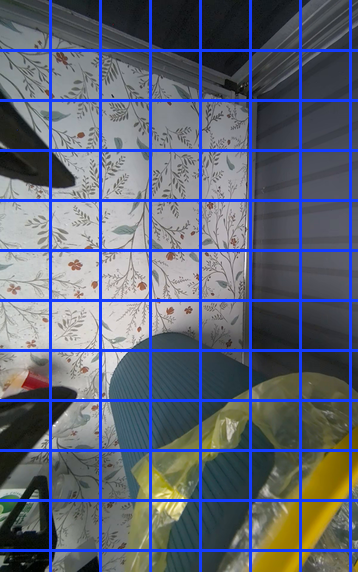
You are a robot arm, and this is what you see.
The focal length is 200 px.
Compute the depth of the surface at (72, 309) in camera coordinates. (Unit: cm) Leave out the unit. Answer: 31.1
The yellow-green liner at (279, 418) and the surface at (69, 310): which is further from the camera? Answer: surface at (69, 310)
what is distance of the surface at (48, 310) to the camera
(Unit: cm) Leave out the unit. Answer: 29.6
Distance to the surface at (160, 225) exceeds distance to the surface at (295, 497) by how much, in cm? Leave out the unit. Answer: 24.9
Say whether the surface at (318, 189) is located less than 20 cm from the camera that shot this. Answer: No.
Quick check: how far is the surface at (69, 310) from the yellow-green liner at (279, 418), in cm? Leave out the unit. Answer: 28.6
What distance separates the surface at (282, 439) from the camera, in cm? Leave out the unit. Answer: 12.3
